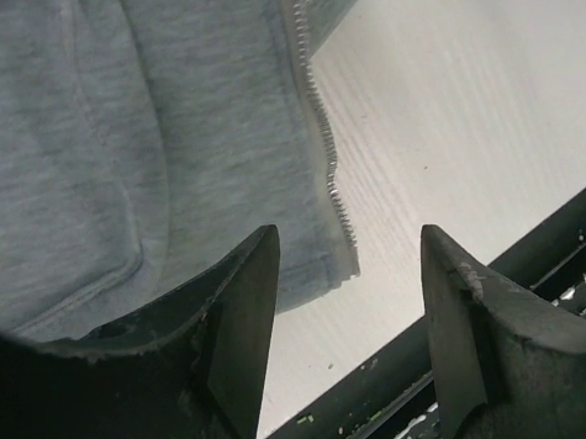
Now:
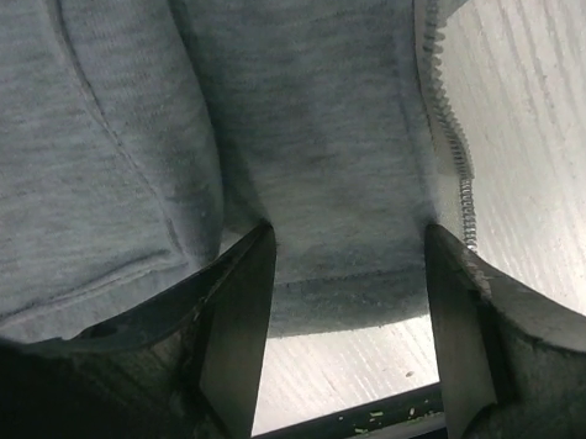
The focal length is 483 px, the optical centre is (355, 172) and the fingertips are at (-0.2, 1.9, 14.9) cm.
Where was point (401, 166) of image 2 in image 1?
[291, 165]
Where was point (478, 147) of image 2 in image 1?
[335, 137]
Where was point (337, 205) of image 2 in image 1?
[249, 211]
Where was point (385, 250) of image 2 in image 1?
[289, 250]
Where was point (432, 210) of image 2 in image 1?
[315, 207]
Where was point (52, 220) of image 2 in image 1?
[10, 254]
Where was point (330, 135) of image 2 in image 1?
[242, 145]
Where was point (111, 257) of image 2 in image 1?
[62, 285]
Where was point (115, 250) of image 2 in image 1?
[66, 278]
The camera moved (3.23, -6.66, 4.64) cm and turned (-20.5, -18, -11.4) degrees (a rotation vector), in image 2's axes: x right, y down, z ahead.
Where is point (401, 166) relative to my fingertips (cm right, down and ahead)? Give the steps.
In image 1: (291, 165)
Lens distortion: small
With the camera's turn undone = (291, 165) rotated by (20.5, 18, 11.4) degrees = (467, -16)
Shift in y = -16 - 166 = -182 px
Pixels from centre = -16 - 172 = -188 px
Depth = (focal length * move down - pixels from centre * move ahead) / shift = (483 * (-6.66) - (-188) * 4.64) / (-182) = (-3216.78 - (-872.32)) / (-182) = -2344.46 / (-182) = 12.9 cm
Right of the camera = (x - centre x) * depth / focal length = (401 - 355) * 12.9 / 483 = 1.2 cm
Down from the camera = (y - centre y) * depth / focal length = (166 - 172) * 12.9 / 483 = -0.2 cm
Offset = (right, down, depth) - fingertips = (1.2, -0.2, 12.9) - (-0.2, 1.9, 14.9) = (1.4, -2.1, -2.0) cm
Between the fingers? no
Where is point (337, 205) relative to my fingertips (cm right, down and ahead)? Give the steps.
In image 1: (249, 211)
Lens distortion: small
With the camera's turn undone = (249, 211) rotated by (20.5, 18, 11.4) degrees = (414, 28)
Shift in y = 28 - 205 = -177 px
Pixels from centre = 28 - 172 = -144 px
Depth = (focal length * move down - pixels from centre * move ahead) / shift = (483 * (-6.66) - (-144) * 4.64) / (-177) = (-3216.78 - (-668.16)) / (-177) = -2548.62 / (-177) = 14.4 cm
Right of the camera = (x - centre x) * depth / focal length = (337 - 355) * 14.4 / 483 = -0.5 cm
Down from the camera = (y - centre y) * depth / focal length = (205 - 172) * 14.4 / 483 = 1.0 cm
Offset = (right, down, depth) - fingertips = (-0.5, 1.0, 14.4) - (-0.2, 1.9, 14.9) = (-0.3, -0.9, -0.5) cm
Between the fingers? maybe
